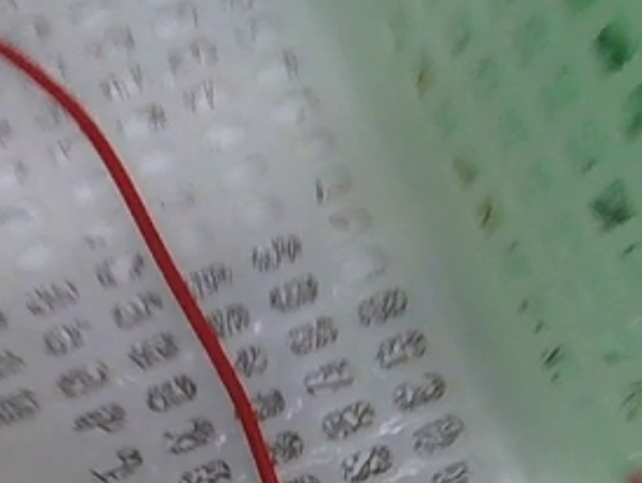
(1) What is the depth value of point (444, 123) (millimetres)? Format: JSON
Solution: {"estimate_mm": 187}
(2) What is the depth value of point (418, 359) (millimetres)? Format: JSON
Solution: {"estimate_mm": 192}
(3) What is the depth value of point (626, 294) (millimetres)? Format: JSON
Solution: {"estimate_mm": 160}
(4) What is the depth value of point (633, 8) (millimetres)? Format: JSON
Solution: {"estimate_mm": 139}
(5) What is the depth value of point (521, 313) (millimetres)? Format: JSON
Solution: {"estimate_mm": 185}
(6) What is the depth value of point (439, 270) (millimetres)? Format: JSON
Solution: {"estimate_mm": 195}
